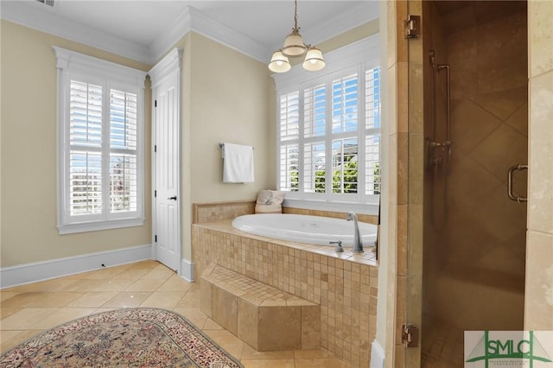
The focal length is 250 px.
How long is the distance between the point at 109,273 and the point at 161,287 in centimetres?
84

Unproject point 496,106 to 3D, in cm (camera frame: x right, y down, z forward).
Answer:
(127, -45, 146)

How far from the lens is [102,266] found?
3.05 metres

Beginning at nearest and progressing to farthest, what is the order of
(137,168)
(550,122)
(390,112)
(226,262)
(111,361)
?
(550,122) → (390,112) → (111,361) → (226,262) → (137,168)

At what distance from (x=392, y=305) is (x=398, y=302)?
0.03 m

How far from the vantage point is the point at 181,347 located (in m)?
1.58

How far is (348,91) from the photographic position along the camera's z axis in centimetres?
277

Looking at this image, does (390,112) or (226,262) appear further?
(226,262)

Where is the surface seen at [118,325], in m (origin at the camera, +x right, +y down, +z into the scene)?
(-1.13, 1.01, 1.82)

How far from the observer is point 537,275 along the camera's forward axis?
61cm

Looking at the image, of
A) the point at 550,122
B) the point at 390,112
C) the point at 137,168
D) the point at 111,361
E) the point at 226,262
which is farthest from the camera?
the point at 137,168

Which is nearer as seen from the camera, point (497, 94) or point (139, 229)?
point (497, 94)

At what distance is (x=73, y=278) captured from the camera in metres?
2.74

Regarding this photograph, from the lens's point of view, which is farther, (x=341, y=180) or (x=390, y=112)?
(x=341, y=180)

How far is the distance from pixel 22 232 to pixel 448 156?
3.77 m

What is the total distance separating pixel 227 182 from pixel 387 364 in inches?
91.2

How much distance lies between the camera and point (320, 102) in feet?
9.99

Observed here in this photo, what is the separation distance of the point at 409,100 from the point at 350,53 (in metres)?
1.88

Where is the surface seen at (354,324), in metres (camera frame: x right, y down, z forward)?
(0.44, 0.79, 1.44)

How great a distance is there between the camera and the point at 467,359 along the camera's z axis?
1.22 metres

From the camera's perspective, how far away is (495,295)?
4.58ft

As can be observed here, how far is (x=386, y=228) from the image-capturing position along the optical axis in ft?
4.23

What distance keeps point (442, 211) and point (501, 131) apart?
1.77 feet
